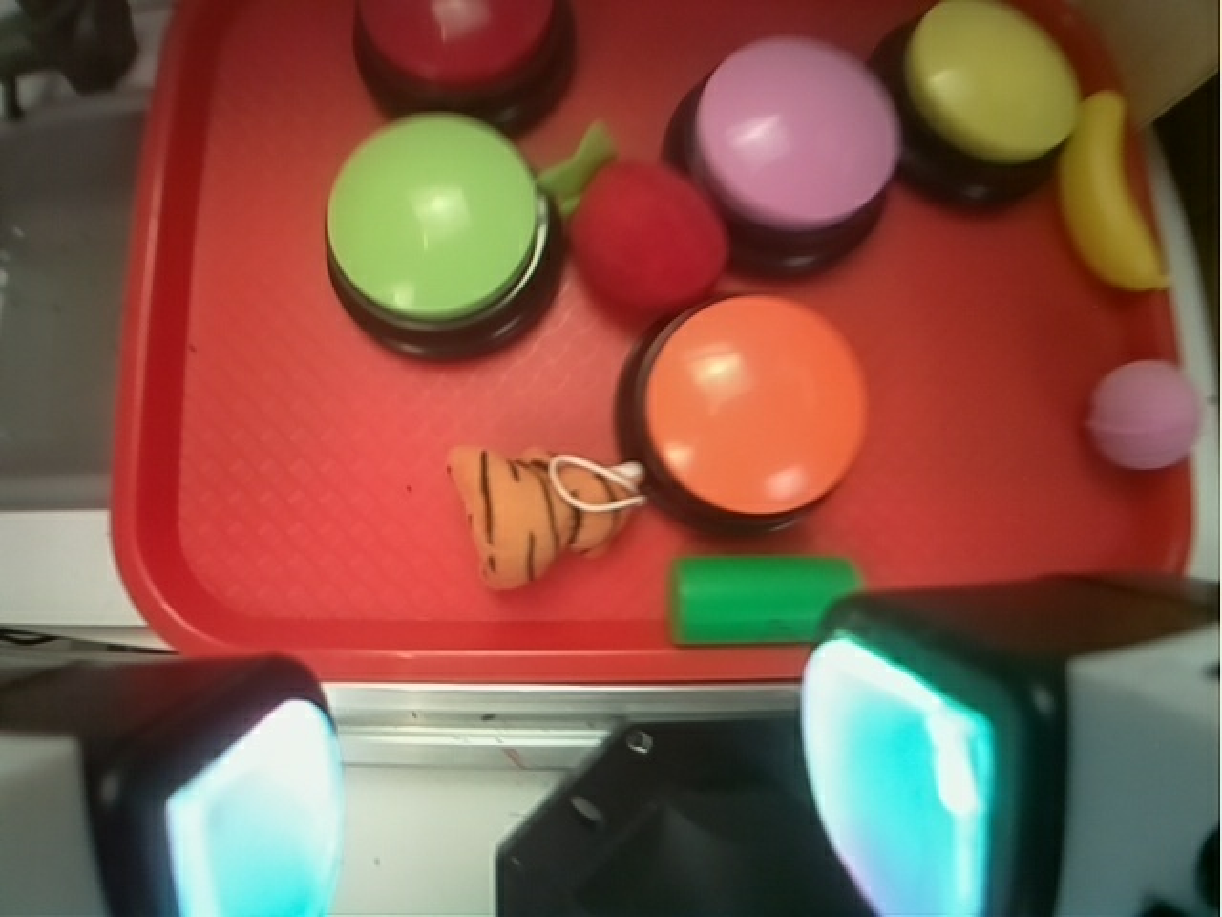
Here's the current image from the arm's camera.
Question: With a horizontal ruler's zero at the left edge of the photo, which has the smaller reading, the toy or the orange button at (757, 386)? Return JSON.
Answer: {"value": "the orange button"}

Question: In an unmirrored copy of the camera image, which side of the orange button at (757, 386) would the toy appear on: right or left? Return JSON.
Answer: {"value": "right"}

